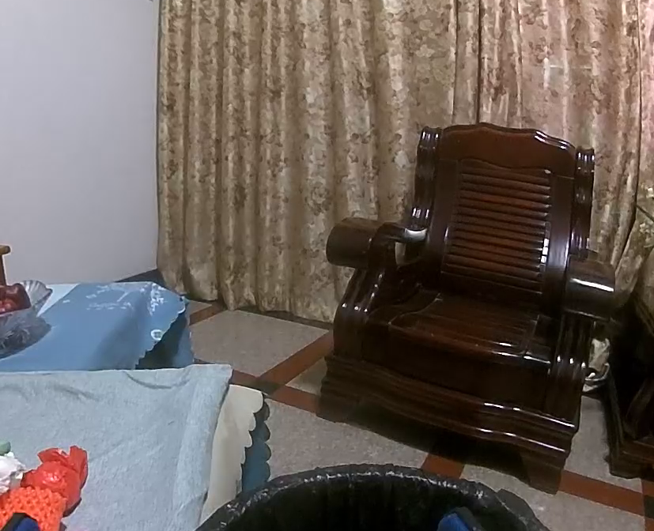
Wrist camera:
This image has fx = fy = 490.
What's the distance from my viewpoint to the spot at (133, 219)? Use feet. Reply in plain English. Somewhere near 8.6 ft.
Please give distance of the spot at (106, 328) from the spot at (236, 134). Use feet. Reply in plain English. ~5.8 ft
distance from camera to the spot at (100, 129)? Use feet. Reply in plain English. I'd estimate 7.6 ft.
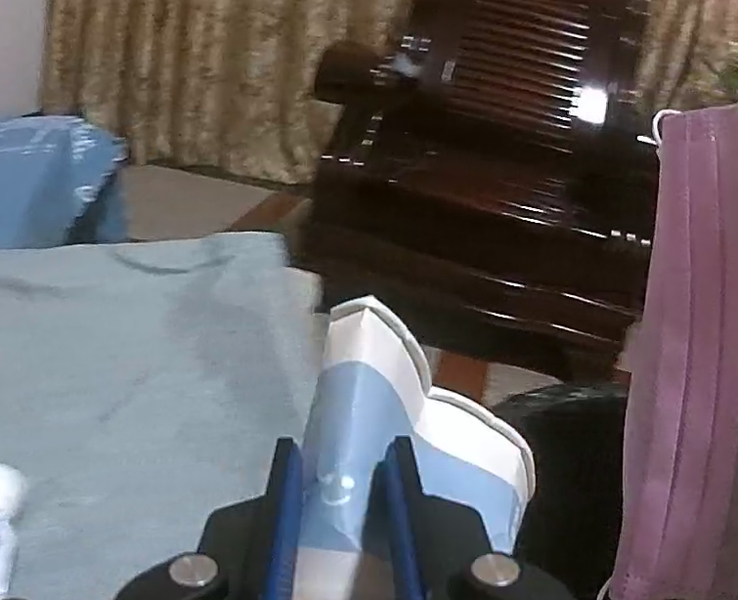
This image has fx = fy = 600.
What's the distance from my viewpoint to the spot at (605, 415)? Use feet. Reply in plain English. Somewhere near 1.3 ft.
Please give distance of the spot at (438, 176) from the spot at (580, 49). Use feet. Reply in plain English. ~2.3 ft
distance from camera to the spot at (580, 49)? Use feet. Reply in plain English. I'd estimate 5.3 ft.
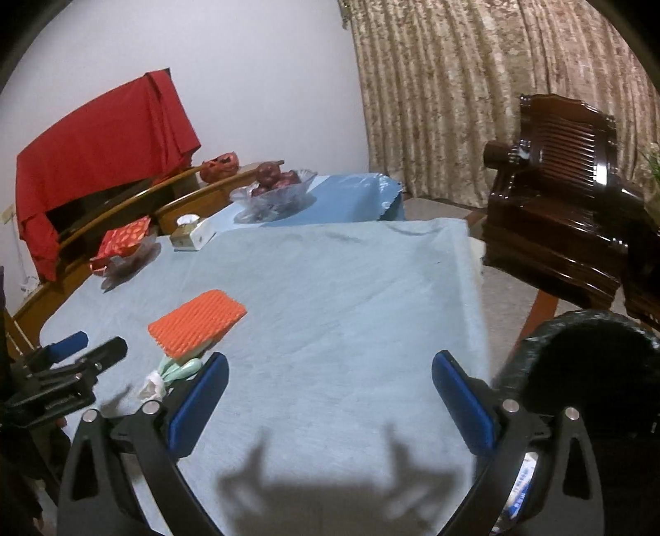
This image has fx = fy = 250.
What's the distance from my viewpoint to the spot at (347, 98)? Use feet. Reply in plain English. Somewhere near 6.5 ft.
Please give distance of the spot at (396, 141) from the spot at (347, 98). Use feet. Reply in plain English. ~2.1 ft
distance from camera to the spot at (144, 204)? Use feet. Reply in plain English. I'd estimate 3.4 ft.
